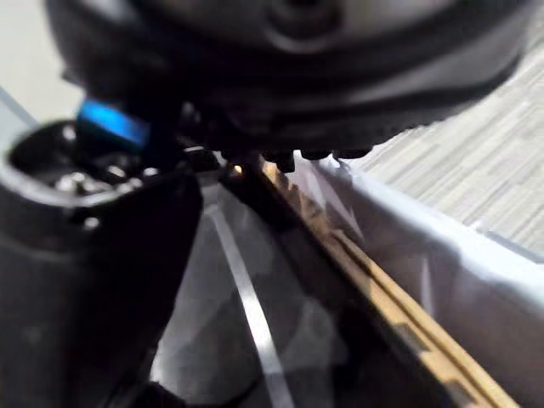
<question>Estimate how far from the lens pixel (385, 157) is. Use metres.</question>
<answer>0.923m</answer>
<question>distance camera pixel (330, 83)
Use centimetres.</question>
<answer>5.0cm</answer>
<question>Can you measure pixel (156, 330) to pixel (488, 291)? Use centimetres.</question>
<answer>10.1cm</answer>
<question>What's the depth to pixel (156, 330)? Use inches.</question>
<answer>2.6in</answer>
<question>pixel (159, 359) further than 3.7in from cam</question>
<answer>Yes</answer>
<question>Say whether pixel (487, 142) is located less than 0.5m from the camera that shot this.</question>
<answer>No</answer>
